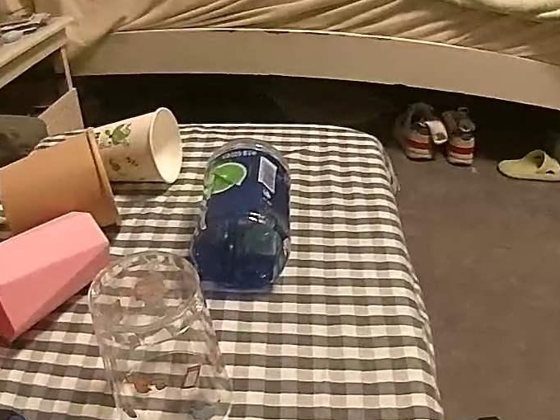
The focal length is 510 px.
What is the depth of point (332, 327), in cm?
33.7
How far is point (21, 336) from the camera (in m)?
0.339
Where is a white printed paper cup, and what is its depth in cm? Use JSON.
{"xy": [138, 145], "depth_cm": 43.0}
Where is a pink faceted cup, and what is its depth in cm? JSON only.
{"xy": [40, 273], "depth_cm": 31.9}
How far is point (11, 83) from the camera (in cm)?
121.5
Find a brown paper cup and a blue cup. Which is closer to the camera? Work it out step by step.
Brown paper cup: pixel (56, 191), depth ≈ 36.9 cm
Blue cup: pixel (243, 228), depth ≈ 33.5 cm
Compare the depths: 33.5 < 36.9
Answer: blue cup
